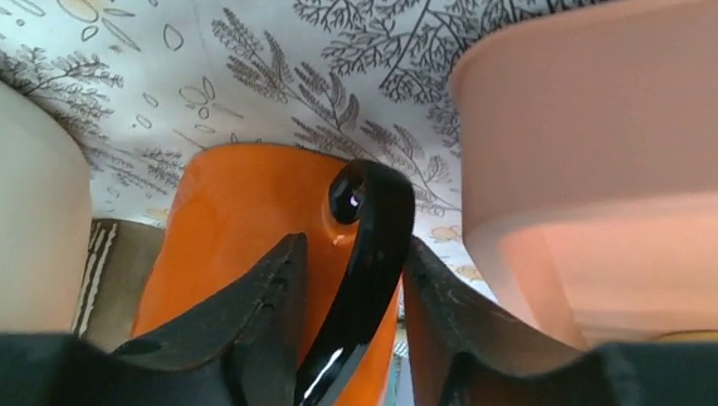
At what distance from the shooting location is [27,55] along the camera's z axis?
0.488 ft

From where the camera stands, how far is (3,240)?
141mm

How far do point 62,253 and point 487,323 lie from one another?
134 mm

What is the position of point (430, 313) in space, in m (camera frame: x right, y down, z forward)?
(0.012, 0.019, 0.092)

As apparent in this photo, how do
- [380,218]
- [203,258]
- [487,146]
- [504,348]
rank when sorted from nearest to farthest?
[504,348] → [487,146] → [380,218] → [203,258]

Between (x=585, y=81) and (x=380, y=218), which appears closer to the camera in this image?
(x=585, y=81)

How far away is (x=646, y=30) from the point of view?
0.289 feet

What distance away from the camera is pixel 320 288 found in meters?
0.141

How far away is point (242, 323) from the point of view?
0.084 metres

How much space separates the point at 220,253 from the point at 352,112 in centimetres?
5.3

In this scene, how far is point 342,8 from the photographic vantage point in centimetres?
11.0

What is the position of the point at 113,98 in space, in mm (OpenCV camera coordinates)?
(-74, -32, 161)

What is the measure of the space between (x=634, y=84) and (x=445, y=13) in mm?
39

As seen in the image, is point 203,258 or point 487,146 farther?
point 203,258

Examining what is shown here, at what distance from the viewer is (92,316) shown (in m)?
0.250

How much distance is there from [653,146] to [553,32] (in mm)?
29

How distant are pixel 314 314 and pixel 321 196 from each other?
1.36 inches

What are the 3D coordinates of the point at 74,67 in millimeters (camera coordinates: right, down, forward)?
(-80, -38, 150)

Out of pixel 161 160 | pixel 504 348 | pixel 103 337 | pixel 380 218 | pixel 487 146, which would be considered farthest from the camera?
pixel 103 337

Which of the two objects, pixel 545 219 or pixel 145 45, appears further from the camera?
pixel 145 45

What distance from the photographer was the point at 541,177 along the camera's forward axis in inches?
3.56

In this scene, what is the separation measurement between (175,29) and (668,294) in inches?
7.00

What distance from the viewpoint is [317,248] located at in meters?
0.147
